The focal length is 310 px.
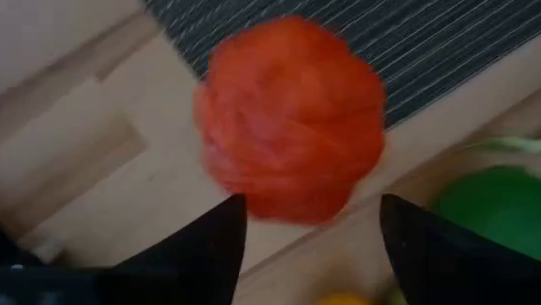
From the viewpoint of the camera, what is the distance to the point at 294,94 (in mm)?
100

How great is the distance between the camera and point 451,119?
6.69 inches

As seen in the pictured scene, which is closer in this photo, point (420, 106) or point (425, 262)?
point (425, 262)

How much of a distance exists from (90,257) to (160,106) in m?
0.103

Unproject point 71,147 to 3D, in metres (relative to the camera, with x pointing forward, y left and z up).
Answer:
(0.180, 0.111, 0.003)

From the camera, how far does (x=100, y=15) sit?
0.164 meters

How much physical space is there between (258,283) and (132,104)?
130mm

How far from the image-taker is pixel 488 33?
0.159 meters

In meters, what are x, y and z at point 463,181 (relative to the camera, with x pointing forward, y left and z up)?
(0.153, -0.098, -0.015)

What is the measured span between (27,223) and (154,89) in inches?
4.42

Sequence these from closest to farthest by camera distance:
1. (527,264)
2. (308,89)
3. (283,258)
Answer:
1. (527,264)
2. (308,89)
3. (283,258)

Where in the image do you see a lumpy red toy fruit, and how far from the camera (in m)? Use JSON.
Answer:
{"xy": [290, 119], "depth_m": 0.100}

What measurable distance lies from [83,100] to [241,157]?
4.57 inches

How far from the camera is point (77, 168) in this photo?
0.598 feet

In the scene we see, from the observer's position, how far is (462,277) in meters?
0.063

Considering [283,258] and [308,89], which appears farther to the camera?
[283,258]

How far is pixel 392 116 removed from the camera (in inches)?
6.69

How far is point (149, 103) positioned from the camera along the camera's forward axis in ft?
0.567
